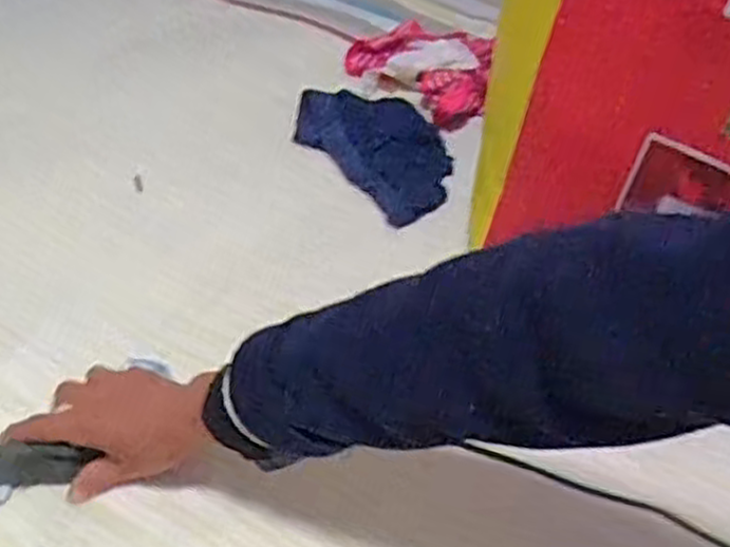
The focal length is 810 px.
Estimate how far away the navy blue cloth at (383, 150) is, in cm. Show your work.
Edges: (305, 89), (440, 207)
Real size ≈ 18.8 cm
Size in pixels = sqrt((440 - 305)^2 + (207 - 89)^2) = 179 px
Depth = focal length * real size / size in pixels = 810 * 18.8 / 179 = 85.1 cm
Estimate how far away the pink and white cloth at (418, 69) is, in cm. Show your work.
Edges: (344, 56), (488, 87)
Real size ≈ 17.0 cm
Size in pixels = sqrt((488 - 344)^2 + (87 - 56)^2) = 147 px
Depth = focal length * real size / size in pixels = 810 * 17.0 / 147 = 93.7 cm
